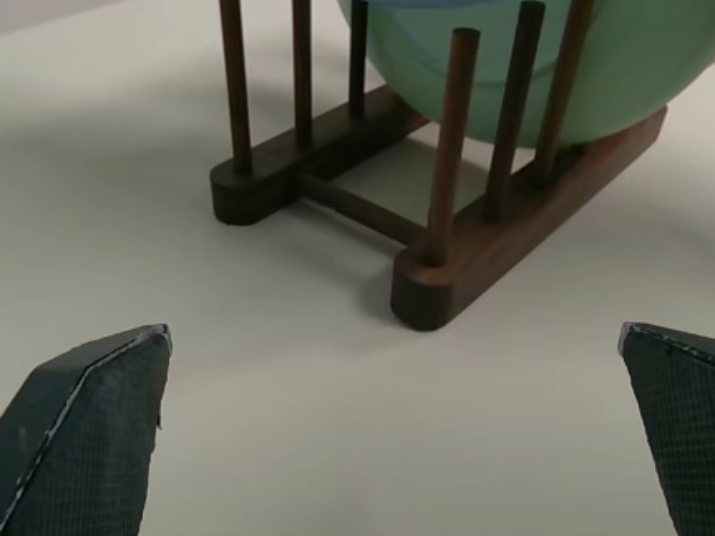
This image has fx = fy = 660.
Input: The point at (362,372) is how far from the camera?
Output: 20.6cm
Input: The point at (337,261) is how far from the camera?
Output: 25.1cm
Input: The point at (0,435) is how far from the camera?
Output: 6.4cm
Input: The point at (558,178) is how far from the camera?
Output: 26.9cm
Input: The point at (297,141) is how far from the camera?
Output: 28.6cm
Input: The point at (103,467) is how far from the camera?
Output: 7.4cm
